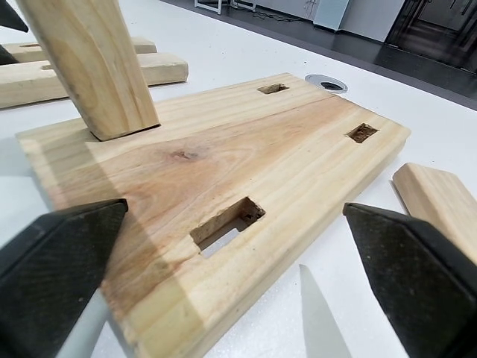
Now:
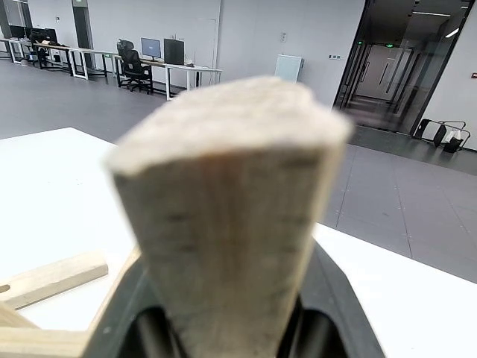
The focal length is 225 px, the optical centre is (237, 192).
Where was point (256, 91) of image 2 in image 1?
moved
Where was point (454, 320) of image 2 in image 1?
out of view
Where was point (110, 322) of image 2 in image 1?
on the gripper
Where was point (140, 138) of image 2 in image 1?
moved
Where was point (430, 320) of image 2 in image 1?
out of view
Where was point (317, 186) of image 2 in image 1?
moved
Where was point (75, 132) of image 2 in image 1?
out of view
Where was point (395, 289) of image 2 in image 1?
out of view
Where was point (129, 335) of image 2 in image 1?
on the gripper
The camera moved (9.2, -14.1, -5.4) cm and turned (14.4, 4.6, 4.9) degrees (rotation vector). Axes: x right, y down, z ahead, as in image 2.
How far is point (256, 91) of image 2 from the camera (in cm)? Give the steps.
Same point in image 1: it moved, so can't triangulate
Estimated depth ≈ 5.8 cm
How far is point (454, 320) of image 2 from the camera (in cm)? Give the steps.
Same point in image 1: out of view, so can't triangulate
Estimated depth ≈ 28.5 cm
